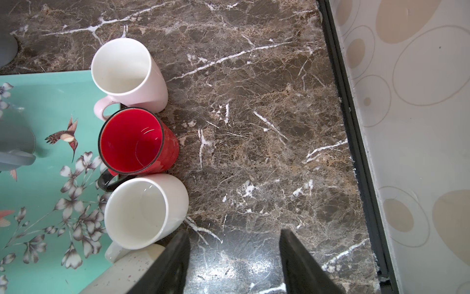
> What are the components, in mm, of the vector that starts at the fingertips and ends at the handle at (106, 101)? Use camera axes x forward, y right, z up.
(135, -179, 109)
